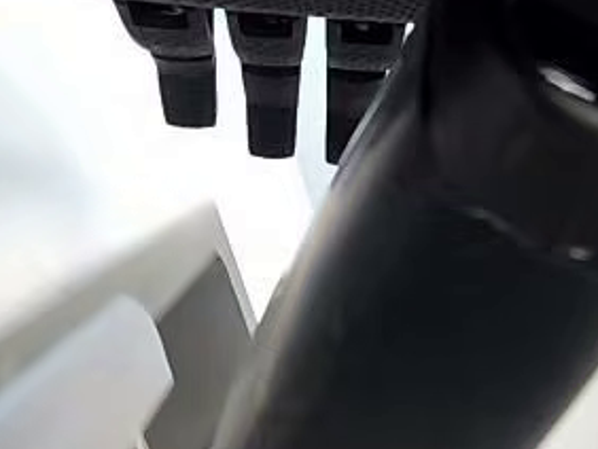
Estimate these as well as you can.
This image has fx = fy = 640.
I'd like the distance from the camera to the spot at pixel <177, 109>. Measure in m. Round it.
The spot at pixel <177, 109> sits about 0.16 m away.

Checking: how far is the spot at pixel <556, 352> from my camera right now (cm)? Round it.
Close to 6 cm.

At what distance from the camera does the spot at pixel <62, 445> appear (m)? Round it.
I'd say 0.17 m.

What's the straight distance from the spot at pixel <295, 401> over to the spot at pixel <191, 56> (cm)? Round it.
I get 9 cm.

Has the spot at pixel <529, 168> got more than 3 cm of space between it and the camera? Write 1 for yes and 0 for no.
1

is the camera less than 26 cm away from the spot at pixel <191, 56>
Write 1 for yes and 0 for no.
1

